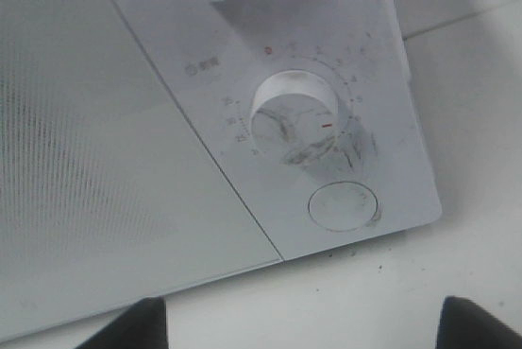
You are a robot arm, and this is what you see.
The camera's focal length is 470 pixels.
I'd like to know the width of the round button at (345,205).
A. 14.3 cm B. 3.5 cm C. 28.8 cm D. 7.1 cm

B

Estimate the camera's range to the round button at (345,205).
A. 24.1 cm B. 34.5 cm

A

